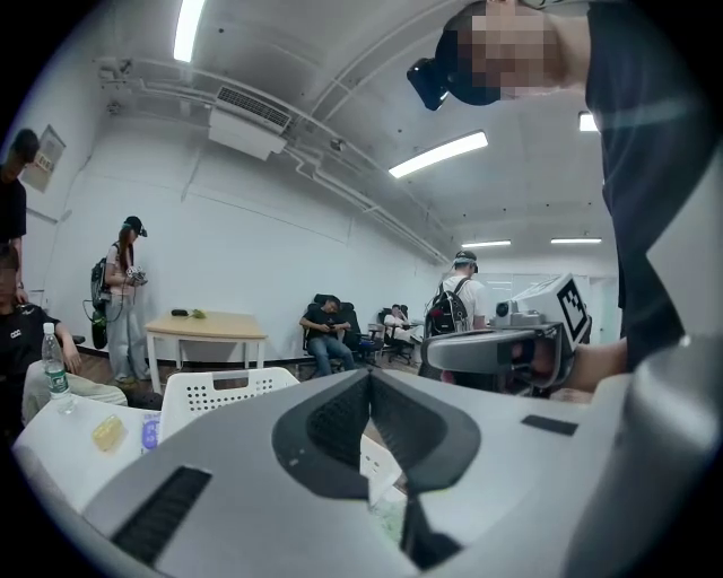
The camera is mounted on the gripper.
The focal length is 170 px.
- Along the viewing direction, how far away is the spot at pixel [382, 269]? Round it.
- About 370 centimetres from the camera.
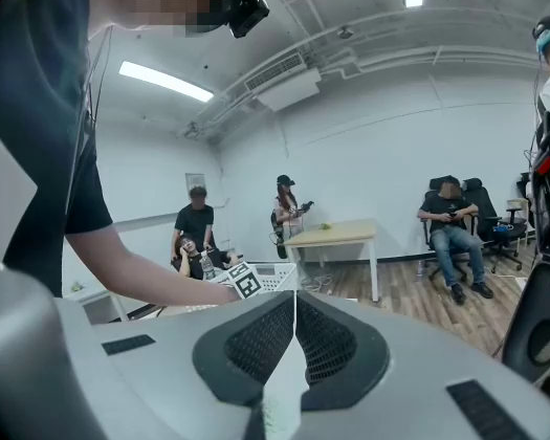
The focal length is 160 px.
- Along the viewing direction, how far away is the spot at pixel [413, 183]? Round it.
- About 168 centimetres from the camera.
